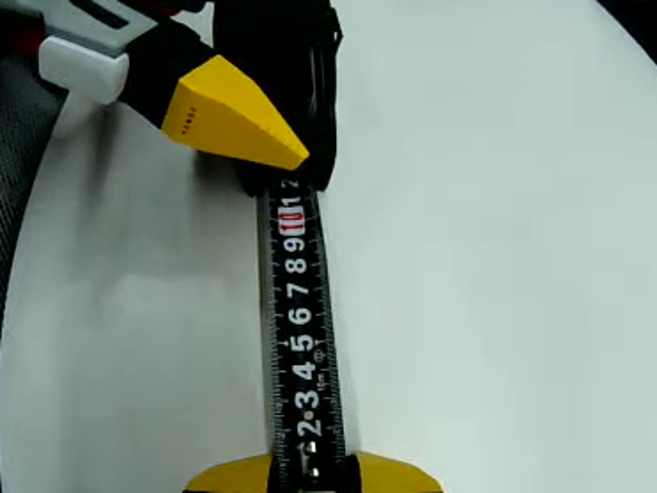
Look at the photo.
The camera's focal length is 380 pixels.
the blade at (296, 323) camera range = 4.7 inches
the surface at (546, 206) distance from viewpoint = 6.7 inches
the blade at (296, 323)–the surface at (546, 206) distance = 5.6 inches
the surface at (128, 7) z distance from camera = 4.0 inches
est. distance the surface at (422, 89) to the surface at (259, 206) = 4.7 inches
